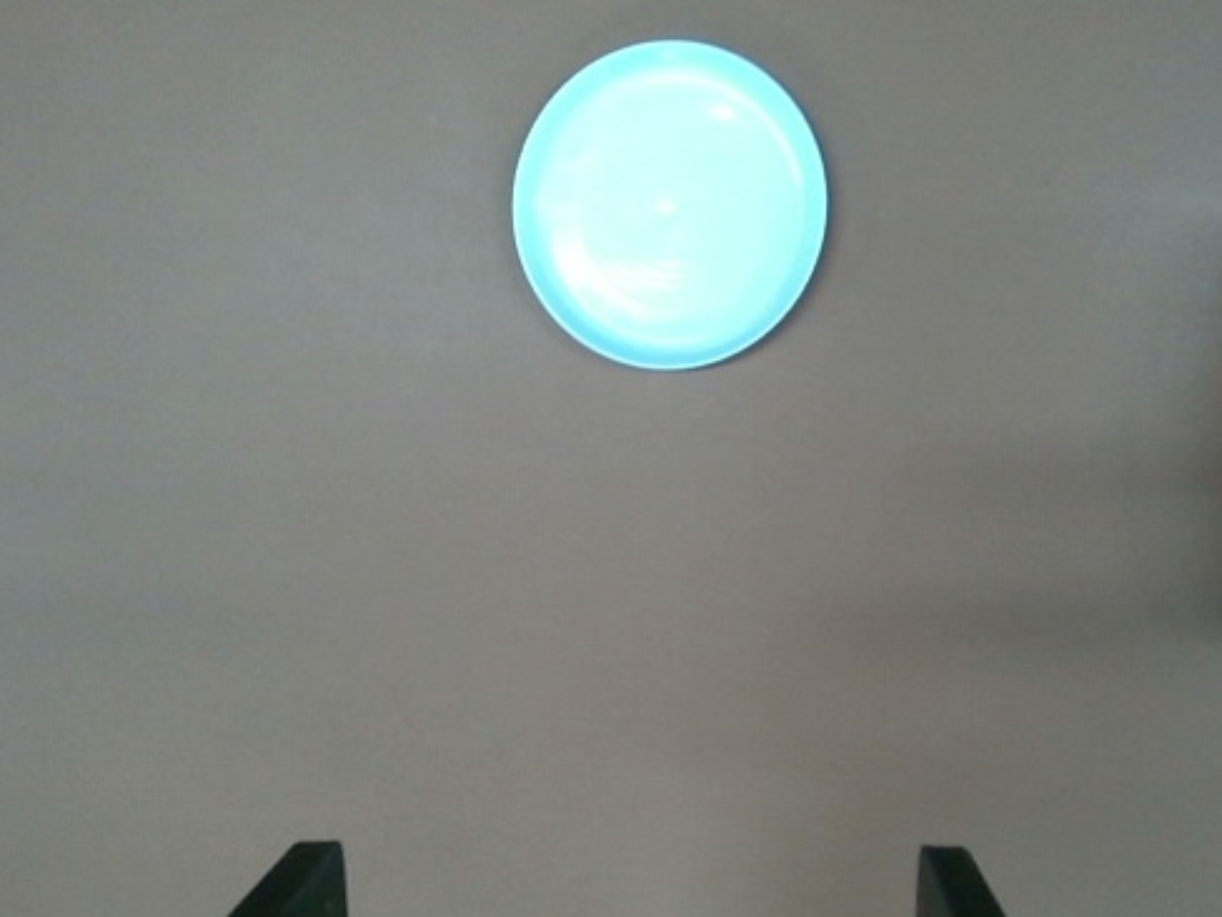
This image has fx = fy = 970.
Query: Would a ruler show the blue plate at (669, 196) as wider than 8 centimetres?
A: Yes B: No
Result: A: Yes
